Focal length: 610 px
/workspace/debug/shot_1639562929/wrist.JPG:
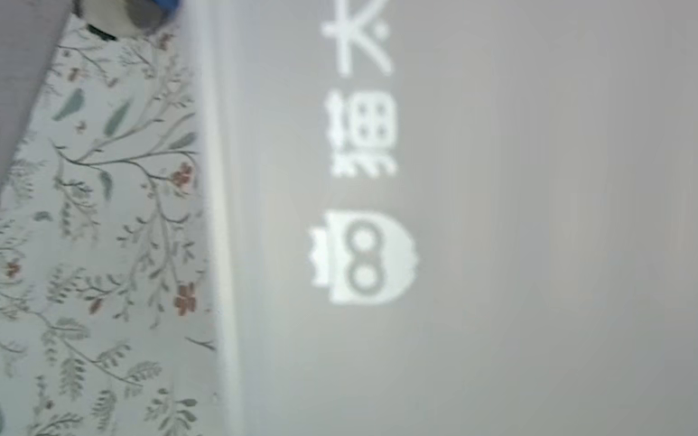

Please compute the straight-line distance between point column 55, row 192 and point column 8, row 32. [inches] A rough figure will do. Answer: 8 inches.
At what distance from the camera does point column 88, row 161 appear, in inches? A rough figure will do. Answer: 20 inches.
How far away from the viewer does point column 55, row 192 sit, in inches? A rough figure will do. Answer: 20 inches.
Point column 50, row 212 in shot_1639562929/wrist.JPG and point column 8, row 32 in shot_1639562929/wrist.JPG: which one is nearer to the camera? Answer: Point column 50, row 212 in shot_1639562929/wrist.JPG.
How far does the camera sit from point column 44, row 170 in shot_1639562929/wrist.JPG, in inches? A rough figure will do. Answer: 21 inches.
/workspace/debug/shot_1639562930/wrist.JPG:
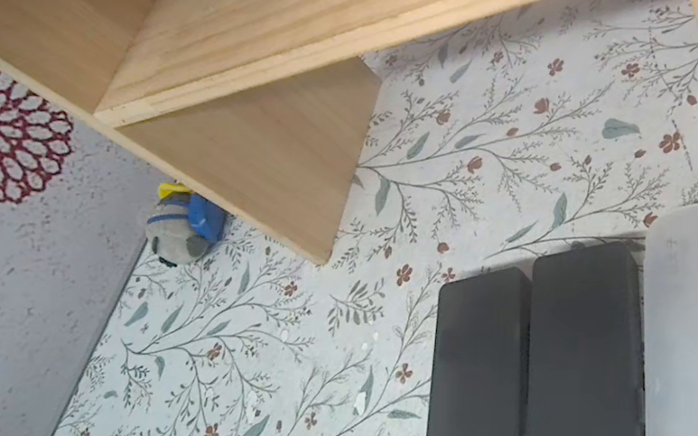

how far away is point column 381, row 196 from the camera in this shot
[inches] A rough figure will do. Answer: 23 inches.
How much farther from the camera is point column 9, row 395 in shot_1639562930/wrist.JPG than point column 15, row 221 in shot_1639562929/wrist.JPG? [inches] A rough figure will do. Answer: 11 inches.
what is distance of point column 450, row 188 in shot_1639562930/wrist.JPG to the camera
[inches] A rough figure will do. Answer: 21 inches.
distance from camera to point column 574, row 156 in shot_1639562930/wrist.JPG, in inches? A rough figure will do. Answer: 18 inches.
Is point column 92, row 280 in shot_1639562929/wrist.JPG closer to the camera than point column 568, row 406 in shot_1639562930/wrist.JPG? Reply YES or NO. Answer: NO.
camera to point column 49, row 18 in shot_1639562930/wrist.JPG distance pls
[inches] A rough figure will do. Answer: 17 inches.
